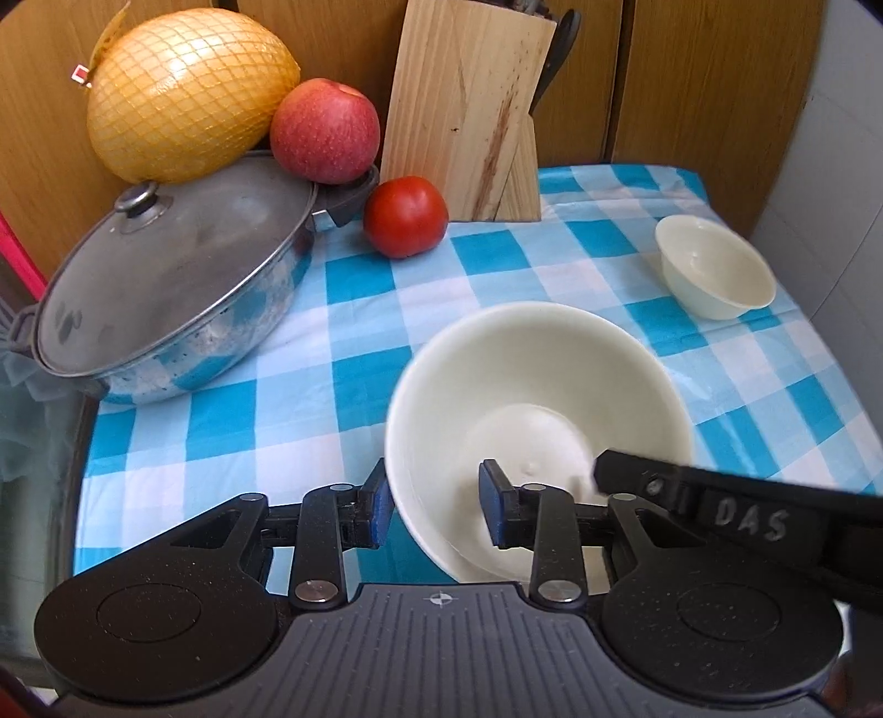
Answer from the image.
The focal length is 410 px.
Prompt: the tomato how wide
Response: Approximately 6.9 centimeters.

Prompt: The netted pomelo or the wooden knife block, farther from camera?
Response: The wooden knife block.

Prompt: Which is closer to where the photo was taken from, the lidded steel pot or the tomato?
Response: The lidded steel pot.

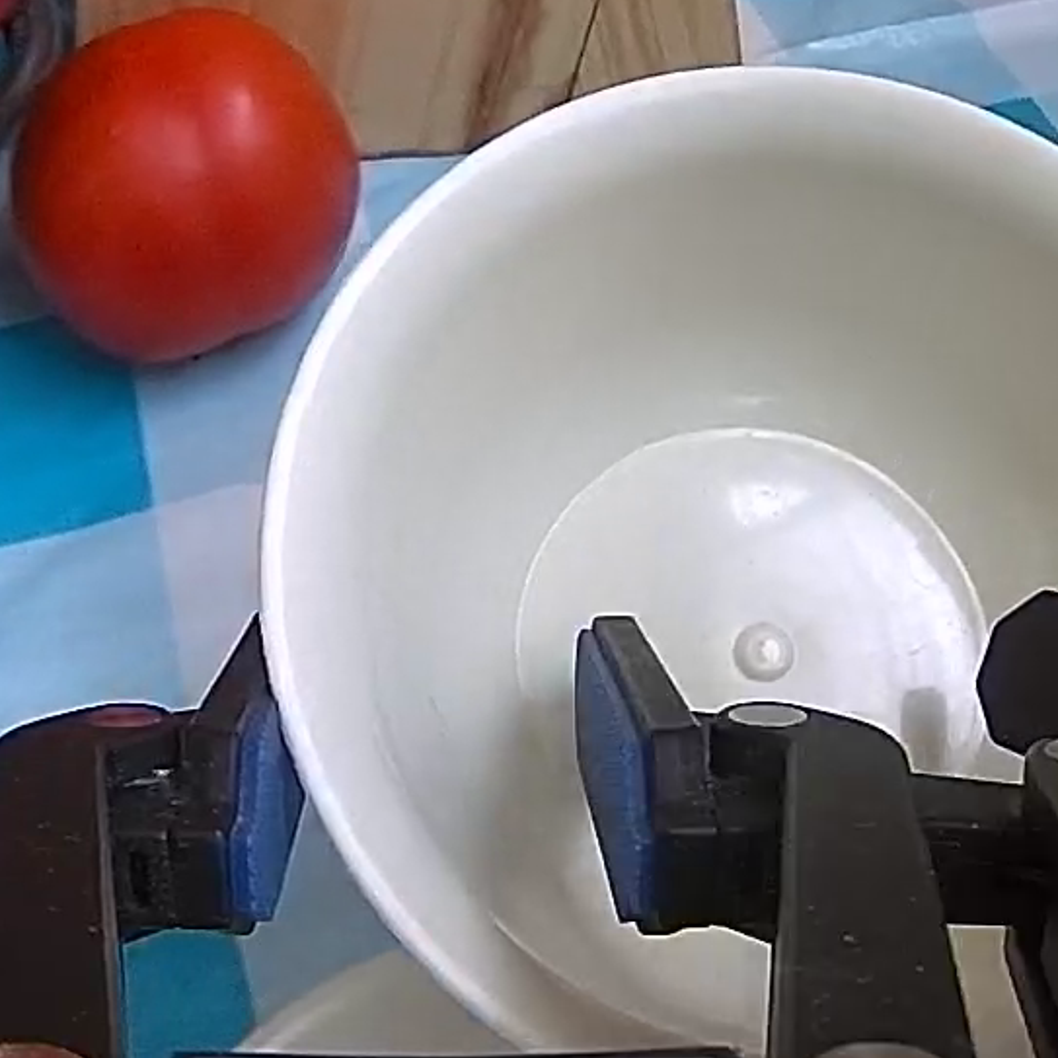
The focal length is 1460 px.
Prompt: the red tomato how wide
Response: Approximately 6.8 centimeters.

